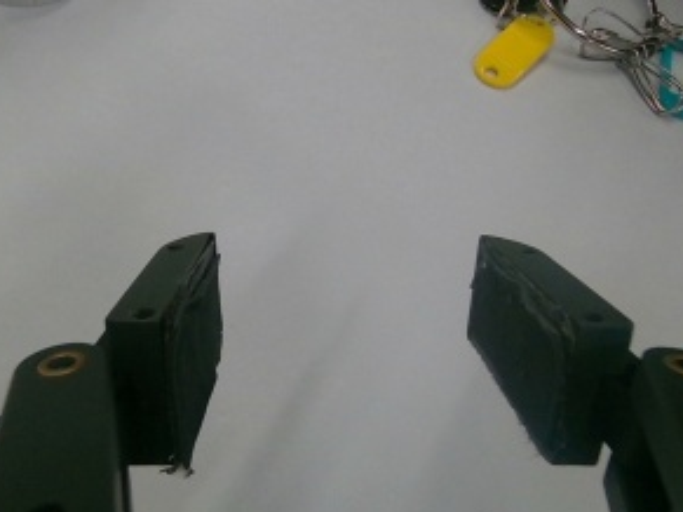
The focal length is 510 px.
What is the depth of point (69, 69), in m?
0.216
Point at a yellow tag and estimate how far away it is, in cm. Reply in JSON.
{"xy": [519, 45], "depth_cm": 24.0}
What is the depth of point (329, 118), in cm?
22.0
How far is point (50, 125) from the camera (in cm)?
20.5
